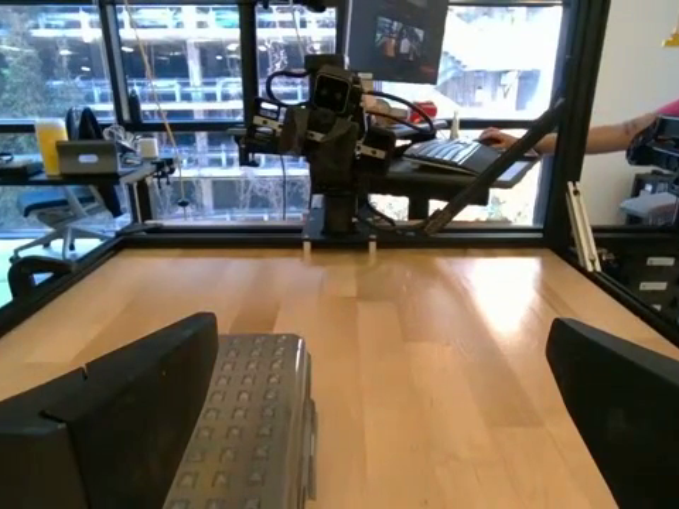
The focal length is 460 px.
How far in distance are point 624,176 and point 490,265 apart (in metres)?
3.33

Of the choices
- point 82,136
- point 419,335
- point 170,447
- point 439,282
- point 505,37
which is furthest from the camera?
point 505,37

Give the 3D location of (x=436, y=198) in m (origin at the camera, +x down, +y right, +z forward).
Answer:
(-0.126, 0.220, 1.038)

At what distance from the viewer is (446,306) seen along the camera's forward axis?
0.57 m

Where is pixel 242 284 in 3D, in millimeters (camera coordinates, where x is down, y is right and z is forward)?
(42, -133, 633)

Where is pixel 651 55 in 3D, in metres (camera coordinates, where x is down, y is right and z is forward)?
(-1.201, 1.885, 2.732)

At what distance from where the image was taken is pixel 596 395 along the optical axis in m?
0.09

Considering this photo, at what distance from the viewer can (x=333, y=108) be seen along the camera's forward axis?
59.1 cm

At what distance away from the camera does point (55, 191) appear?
3.13 metres

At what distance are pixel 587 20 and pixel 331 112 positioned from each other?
406mm

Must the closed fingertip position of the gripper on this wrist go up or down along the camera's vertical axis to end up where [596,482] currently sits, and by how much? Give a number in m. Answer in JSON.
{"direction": "down", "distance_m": 0.136}

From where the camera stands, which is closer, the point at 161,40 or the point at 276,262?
the point at 276,262

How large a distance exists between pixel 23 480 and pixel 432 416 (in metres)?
0.36

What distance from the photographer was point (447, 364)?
44.6 centimetres

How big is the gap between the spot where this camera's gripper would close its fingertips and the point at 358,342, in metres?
0.38

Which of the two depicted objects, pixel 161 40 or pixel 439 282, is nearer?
pixel 439 282

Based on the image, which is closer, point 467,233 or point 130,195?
point 467,233

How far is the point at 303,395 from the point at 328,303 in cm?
27.8

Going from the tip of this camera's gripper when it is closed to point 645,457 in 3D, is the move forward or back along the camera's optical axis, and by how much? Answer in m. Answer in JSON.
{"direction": "back", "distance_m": 0.033}

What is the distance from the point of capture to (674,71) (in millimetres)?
2762

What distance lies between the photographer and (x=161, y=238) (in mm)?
782

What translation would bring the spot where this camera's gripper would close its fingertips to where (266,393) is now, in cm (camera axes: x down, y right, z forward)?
(7.1, -5.9, 19.0)

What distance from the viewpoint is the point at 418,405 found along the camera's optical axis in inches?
15.28

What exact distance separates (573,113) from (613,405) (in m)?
0.73

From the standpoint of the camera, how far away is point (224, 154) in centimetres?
329.9

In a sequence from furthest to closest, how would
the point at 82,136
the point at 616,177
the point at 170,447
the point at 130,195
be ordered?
1. the point at 616,177
2. the point at 82,136
3. the point at 130,195
4. the point at 170,447

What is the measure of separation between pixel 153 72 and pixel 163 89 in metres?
0.12
